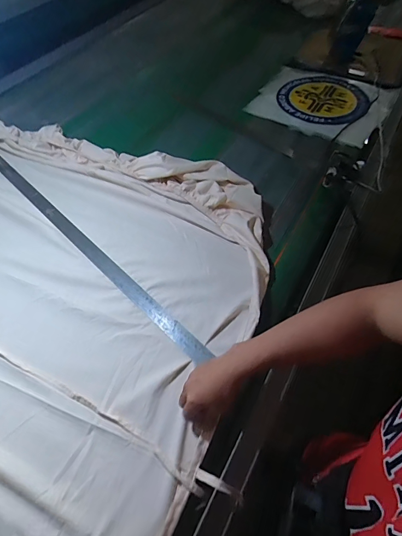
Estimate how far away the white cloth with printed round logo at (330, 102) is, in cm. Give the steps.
Opposite edges: (258, 91), (384, 118)
Real span ≈ 42.5 cm
Span in pixels = sqrt((384 - 258)^2 + (118 - 91)^2) = 129 px
Focal length ≈ 360 px
Distance from the camera = focal length * real span / span in pixels = 360 * 42.5 / 129 = 118.6 cm
